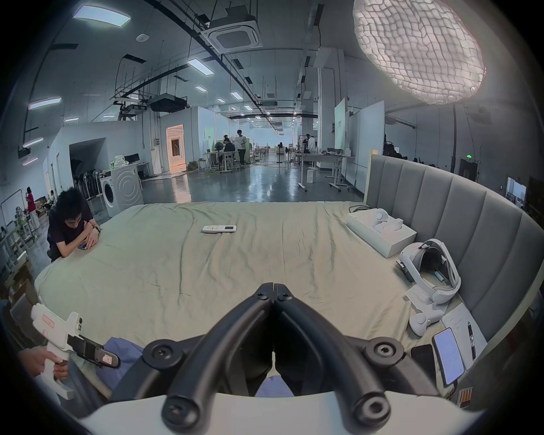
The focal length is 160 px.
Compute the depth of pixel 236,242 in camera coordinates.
It's about 2.1ft away.
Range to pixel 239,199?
It's 9.2ft away.
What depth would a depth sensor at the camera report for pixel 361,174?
I'd estimate 9.7ft.
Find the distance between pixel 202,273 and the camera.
The depth is 1.5ft.
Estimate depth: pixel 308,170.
It's roughly 12.6ft from the lens.
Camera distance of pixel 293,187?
Close to 11.4ft.
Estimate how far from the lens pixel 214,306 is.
It's about 1.2ft away.
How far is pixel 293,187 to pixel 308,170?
Around 2.5ft, point to point.
